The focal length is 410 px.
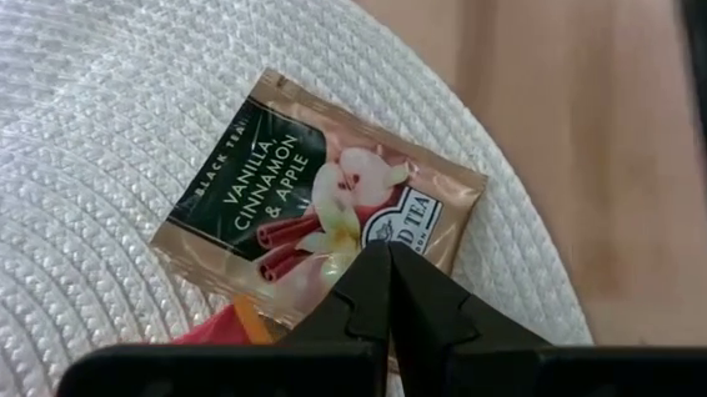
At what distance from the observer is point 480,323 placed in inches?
2.52

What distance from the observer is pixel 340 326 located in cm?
6.2

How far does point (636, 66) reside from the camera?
142mm

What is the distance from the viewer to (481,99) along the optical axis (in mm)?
144

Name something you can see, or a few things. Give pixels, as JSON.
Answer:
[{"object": "white mat", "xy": [68, 129]}]

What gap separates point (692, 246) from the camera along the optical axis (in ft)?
0.43

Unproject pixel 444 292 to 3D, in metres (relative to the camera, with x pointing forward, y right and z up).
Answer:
(0.076, 0.017, -0.018)

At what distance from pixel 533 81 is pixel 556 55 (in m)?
0.01

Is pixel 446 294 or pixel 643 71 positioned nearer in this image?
pixel 446 294

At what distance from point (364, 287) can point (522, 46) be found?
11.7 cm

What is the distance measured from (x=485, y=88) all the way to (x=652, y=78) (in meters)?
0.06

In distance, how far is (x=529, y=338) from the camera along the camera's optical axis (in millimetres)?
60

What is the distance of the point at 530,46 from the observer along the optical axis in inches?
5.74

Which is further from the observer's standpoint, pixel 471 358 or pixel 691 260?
pixel 691 260

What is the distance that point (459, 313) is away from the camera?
6.7 centimetres

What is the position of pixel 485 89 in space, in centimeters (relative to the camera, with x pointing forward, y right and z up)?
(14.5, 4.8, 4.0)

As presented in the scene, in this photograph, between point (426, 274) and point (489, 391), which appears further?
point (426, 274)

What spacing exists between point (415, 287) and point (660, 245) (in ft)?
0.34
